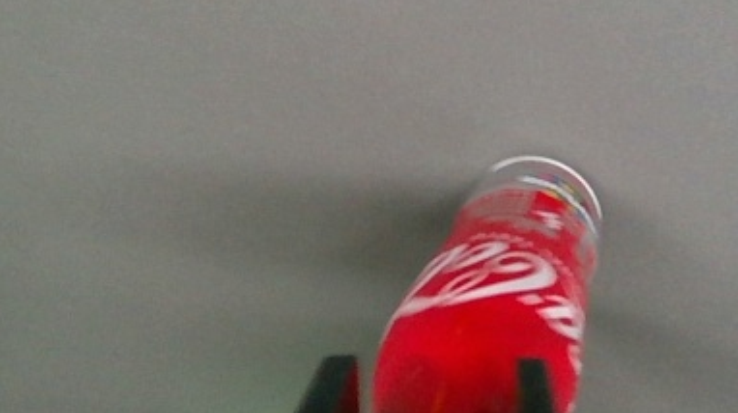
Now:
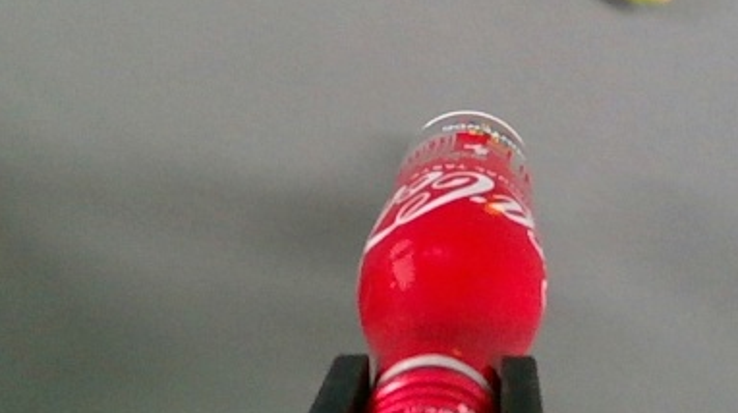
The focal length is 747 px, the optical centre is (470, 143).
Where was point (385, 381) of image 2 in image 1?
moved
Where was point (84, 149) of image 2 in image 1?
out of view
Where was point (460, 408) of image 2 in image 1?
moved
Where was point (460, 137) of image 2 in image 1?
moved
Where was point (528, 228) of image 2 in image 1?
moved
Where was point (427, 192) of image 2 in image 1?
moved
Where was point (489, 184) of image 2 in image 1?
moved
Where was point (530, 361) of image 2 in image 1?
on the gripper
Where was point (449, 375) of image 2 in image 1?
moved
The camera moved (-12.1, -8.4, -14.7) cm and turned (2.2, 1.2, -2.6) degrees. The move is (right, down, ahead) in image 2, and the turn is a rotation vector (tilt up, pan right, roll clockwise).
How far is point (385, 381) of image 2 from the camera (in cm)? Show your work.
In image 1: it moved, so can't triangulate
Depth: about 13.4 cm
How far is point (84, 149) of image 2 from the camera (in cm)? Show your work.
In image 1: out of view, so can't triangulate
Depth: about 44.8 cm
